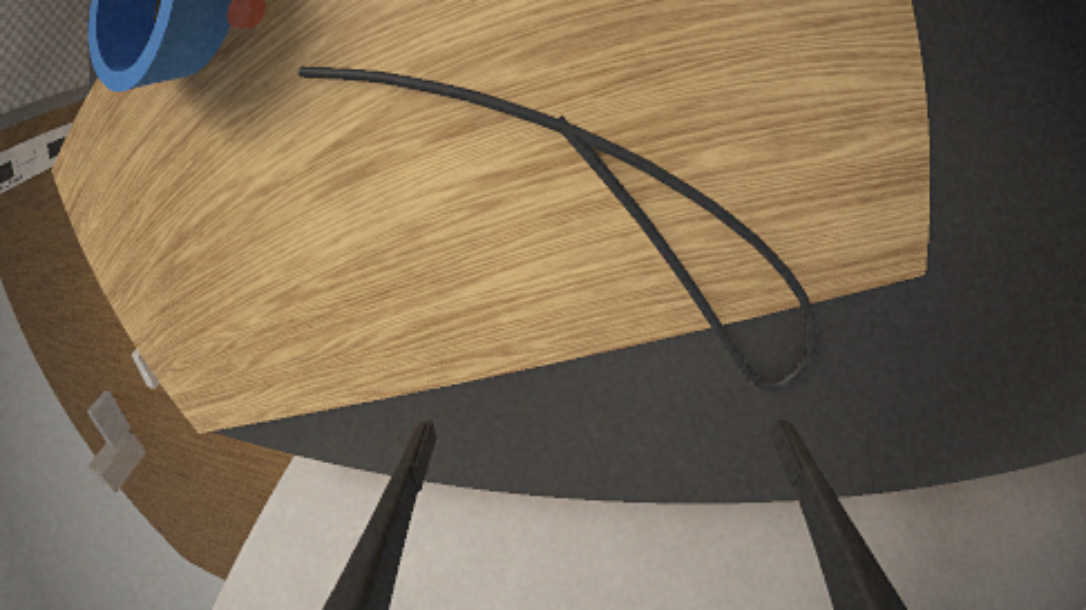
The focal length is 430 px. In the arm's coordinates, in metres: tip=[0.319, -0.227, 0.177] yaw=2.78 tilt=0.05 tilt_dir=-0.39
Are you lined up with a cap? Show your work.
Cap: at (246, 10)
Spot straight below the gripper: (606, 254)
Gap right in the picture ~ -0.177 m
Gap up in the picture ~ 0.145 m
Picture right, in the arm's axes = (cos(yaw), sin(yaw)) = (cos(2.78), sin(2.78)) = (-0.935, 0.354)
Picture up, in the arm's axes = (-sin(yaw), cos(yaw)) = (-0.354, -0.935)
Move = gap right * picture right + gap up * picture up = -0.177 * (-0.935, 0.354) + 0.145 * (-0.354, -0.935) = (0.114, -0.198) m
Target = tip + move = (0.319, -0.227) + (0.114, -0.198) = (0.433, -0.425) m
Length of the move = sqrt(0.114**2 + (-0.198)**2) = 0.228 m
Lined up (within 0.02 m)? 0.228 >= 0.02, so no
